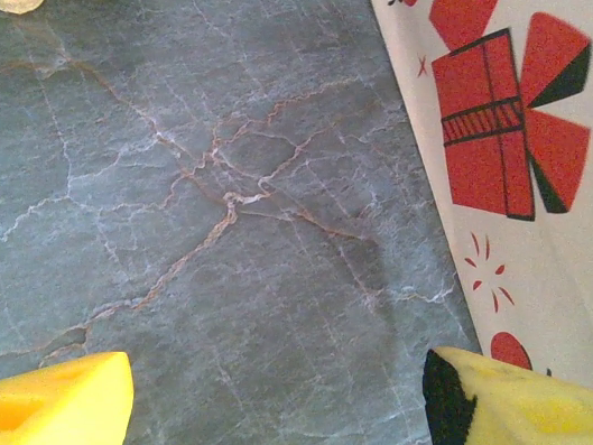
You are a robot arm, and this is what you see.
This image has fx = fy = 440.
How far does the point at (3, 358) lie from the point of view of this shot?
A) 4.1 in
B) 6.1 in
A
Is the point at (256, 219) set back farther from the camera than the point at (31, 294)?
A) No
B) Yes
B
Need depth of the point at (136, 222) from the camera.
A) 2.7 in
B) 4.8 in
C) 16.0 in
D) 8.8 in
B
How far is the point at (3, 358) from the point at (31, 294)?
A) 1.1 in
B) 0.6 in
B
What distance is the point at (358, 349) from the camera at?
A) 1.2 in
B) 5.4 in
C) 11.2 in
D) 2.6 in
B
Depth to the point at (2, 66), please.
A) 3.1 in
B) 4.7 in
B
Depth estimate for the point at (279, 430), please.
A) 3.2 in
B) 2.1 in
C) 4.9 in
C
